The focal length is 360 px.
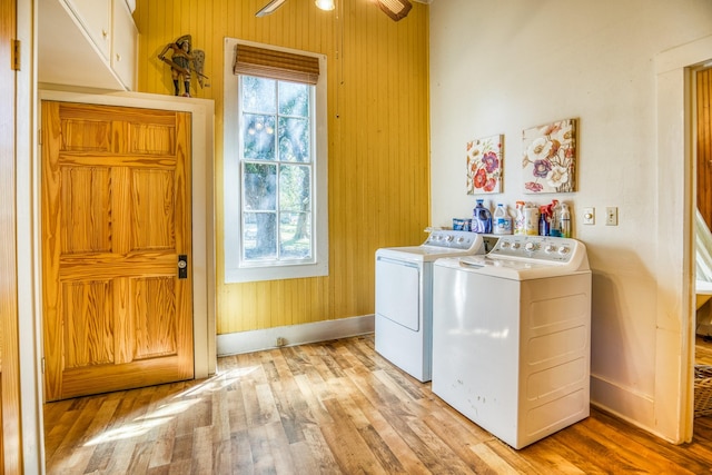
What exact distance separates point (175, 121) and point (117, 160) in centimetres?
45

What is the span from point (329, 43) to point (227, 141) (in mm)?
1367

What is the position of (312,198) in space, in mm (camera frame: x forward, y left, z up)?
(3381, 410, 363)

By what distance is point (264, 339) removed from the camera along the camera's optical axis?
10.5 ft

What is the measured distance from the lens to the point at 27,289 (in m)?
1.29

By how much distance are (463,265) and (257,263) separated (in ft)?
5.95

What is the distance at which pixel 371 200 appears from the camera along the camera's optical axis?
362cm

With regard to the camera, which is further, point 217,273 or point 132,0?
point 217,273

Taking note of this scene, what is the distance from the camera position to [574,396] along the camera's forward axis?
208cm

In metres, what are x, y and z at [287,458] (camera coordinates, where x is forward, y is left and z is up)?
(1.79, 0.34, -1.09)

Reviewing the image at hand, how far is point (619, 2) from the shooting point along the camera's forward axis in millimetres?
2119

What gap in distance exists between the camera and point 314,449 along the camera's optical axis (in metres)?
1.86

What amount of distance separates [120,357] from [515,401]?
2464 millimetres

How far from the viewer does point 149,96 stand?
2428 mm

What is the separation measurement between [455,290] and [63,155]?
2577mm

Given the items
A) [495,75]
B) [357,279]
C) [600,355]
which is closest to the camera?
[600,355]

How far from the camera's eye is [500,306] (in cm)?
192

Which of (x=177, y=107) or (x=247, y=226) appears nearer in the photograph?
(x=177, y=107)

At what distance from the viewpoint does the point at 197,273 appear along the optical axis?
2.59 metres

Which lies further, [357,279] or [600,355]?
[357,279]

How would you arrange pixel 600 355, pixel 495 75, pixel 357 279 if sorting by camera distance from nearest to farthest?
pixel 600 355, pixel 495 75, pixel 357 279

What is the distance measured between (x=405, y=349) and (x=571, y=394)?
1.09 meters

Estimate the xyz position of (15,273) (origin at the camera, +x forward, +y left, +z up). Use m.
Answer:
(1.21, 1.14, -0.12)
